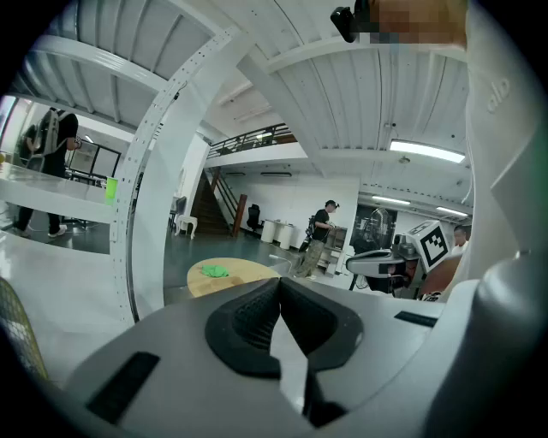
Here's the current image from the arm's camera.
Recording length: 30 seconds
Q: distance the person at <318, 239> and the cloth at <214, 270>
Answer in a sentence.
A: distance from the person at <318, 239> to the cloth at <214, 270> is roughly 2.25 meters
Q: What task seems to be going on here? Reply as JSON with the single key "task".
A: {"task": "using a gripper to handle a green cloth-like item"}
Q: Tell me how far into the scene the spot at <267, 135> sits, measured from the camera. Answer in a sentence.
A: From the lens, the spot at <267, 135> is about 3.95 meters away.
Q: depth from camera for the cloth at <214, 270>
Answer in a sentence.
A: In camera coordinates, the cloth at <214, 270> has a depth of 0.69 meters.
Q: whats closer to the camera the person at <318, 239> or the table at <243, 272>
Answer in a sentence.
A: For the person at <318, 239> versus the table at <243, 272>, closer to the camera is the table.
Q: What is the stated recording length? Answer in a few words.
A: 30 seconds
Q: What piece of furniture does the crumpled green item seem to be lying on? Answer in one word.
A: Table
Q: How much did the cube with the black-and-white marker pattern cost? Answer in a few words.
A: Can't tell from the photo
